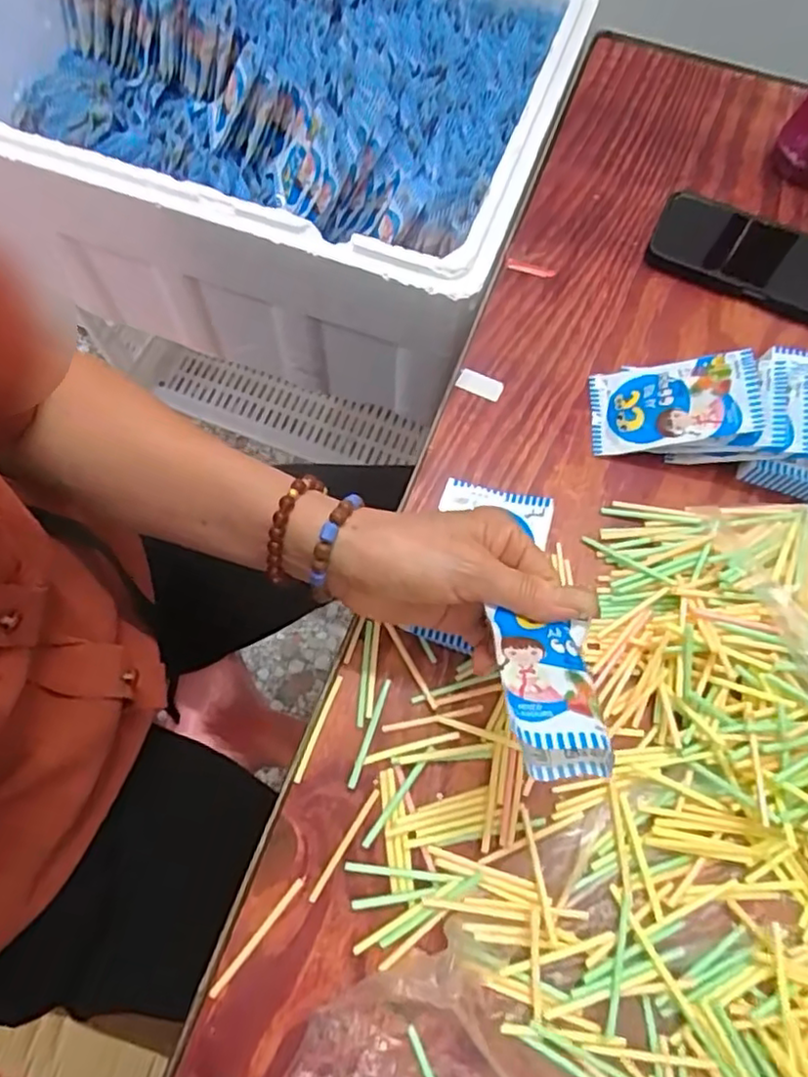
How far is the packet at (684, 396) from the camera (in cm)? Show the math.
Edge pixels: (590, 420), (760, 392)
Real size ≈ 11.7 cm
Apparent size = √((760 - 590)² + (420 - 392)²) = 172 px
Focal length ≈ 640 px
Distance from the camera = focal length · real size / apparent size = 640 · 11.7 / 172 = 43.5 cm
